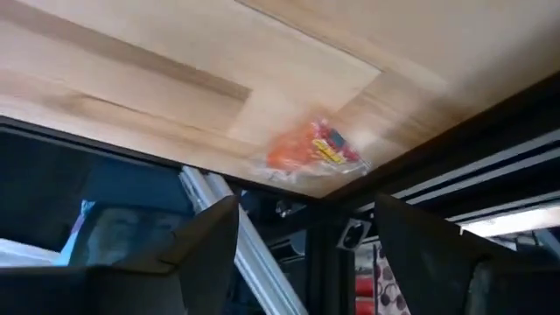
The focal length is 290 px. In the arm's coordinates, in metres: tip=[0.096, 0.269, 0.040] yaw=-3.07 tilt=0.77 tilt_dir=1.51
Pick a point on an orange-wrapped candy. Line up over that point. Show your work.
Orange-wrapped candy: at (312, 150)
Spot straight below the gripper: (320, 126)
Error right in the image ≈ -0.002 m
Error up in the image ≈ -0.021 m
Image right, in the arm's axes = (cos(yaw), sin(yaw)) = (cos(-3.07), sin(-3.07)) = (-0.997, -0.072)
Image up, in the arm's axes = (-sin(yaw), cos(yaw)) = (0.072, -0.997)
Move = error right × image right + error up × image up = -0.002 × (-0.997, -0.072) + (-0.021) × (0.072, -0.997) = (0.000, 0.021) m
New position = tip + move = (0.096, 0.269) + (0.000, 0.021) = (0.096, 0.290) m
Length of the move = √(0.000² + 0.021²) = 0.021 m
Lined up already (within 0.02 m)? 0.021 ≥ 0.02, so no
